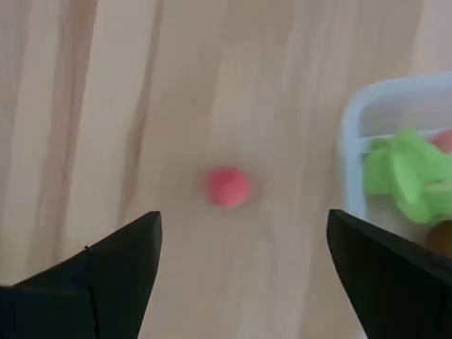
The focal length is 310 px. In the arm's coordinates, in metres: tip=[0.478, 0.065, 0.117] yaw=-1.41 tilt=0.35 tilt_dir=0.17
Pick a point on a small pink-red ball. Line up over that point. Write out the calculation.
Small pink-red ball: pixel (226, 186)
Going straight down, the gripper lands at: (229, 198)
Gap right in the picture: about -0.002 m
Gap up in the picture: about 0.007 m
Picture right, in the arm's axes = (cos(yaw), sin(yaw)) = (cos(-1.41), sin(-1.41)) = (0.160, -0.987)
Picture up, in the arm's axes = (-sin(yaw), cos(yaw)) = (0.987, 0.160)
Move = gap right * picture right + gap up * picture up = -0.002 * (0.160, -0.987) + 0.007 * (0.987, 0.160) = (0.007, 0.003) m
Goal = tip + move = (0.478, 0.065) + (0.007, 0.003) = (0.485, 0.068) m
Length of the move = sqrt(0.007^2 + 0.003^2) = 0.008 m
Lined up before the move (within 0.02 m)? 0.008 < 0.02, so yes
